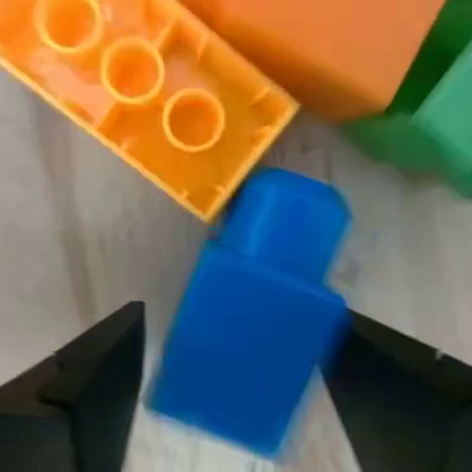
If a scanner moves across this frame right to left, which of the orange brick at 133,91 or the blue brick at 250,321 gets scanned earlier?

the blue brick

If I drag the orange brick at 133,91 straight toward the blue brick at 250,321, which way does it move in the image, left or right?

right

